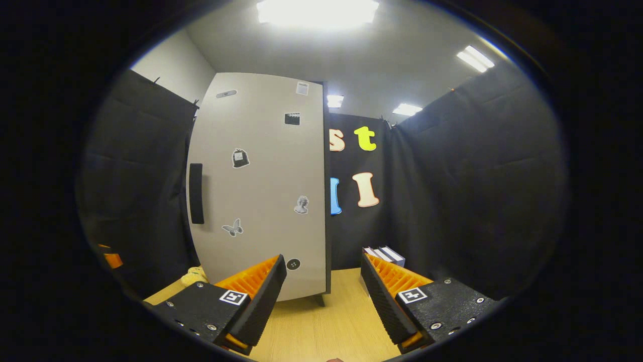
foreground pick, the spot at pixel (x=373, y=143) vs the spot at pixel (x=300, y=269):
The spot at pixel (x=300, y=269).
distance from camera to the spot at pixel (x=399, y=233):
1.045 m.
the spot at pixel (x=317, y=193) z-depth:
0.432 m.
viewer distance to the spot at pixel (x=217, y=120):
0.302 m.
